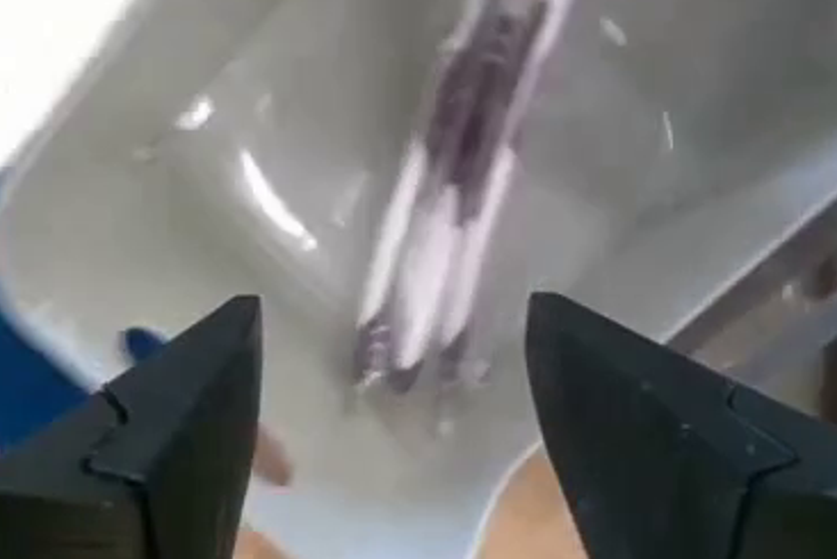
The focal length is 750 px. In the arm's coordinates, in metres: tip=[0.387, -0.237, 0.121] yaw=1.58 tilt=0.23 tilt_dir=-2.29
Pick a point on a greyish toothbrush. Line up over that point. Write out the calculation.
Greyish toothbrush: at (464, 144)
Where the gripper would land: (442, 194)
Offset right in the image ≈ 0.005 m
Offset up in the image ≈ 0.014 m
Image right, in the arm's axes = (cos(yaw), sin(yaw)) = (cos(1.58), sin(1.58)) = (-0.009, 1.000)
Image up, in the arm's axes = (-sin(yaw), cos(yaw)) = (-1.000, -0.009)
Move = offset right · image right + offset up · image up = 0.005 · (-0.009, 1.000) + 0.014 · (-1.000, -0.009) = (-0.014, 0.005) m
New position = tip + move = (0.387, -0.237) + (-0.014, 0.005) = (0.373, -0.232) m
Distance to move = √((-0.014)² + 0.005²) = 0.015 m
Already lined up (within 0.02 m)? 0.015 < 0.02, so yes
